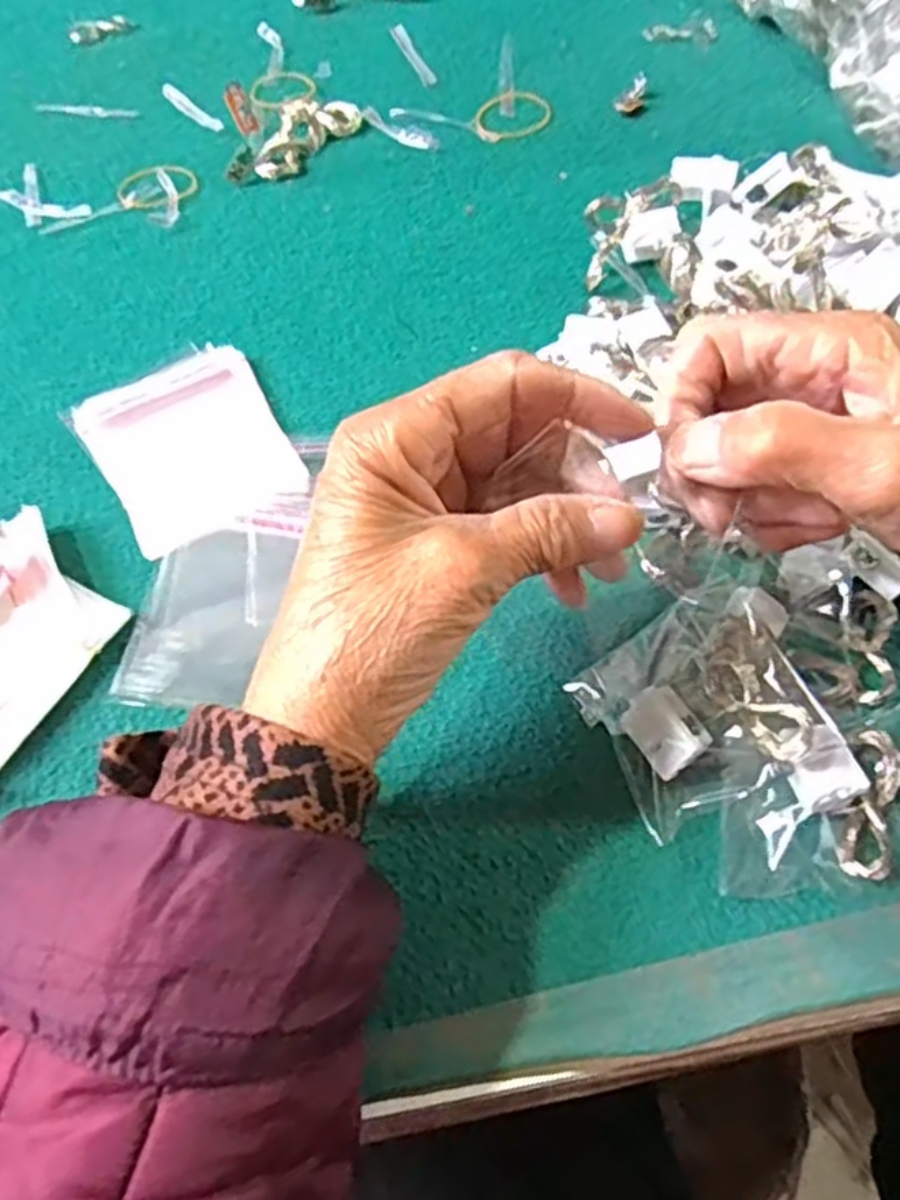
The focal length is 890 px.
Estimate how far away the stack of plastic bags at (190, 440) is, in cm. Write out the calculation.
Edges: (109, 485), (272, 411)
Real span ≈ 8.0 cm
Span in the image = √((272 − 109)² + (485 − 411)²) = 179 px
Distance = focal length × real span ÷ span in the image = 890 × 8.0 ÷ 179 = 39.8 cm
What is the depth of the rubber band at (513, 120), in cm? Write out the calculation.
Edges: (471, 127), (551, 107)
Real span ≈ 4.7 cm
Span in the image = √((551 − 471)² + (127 − 107)²) = 82 px
Distance = focal length × real span ÷ span in the image = 890 × 4.7 ÷ 82 = 51.0 cm
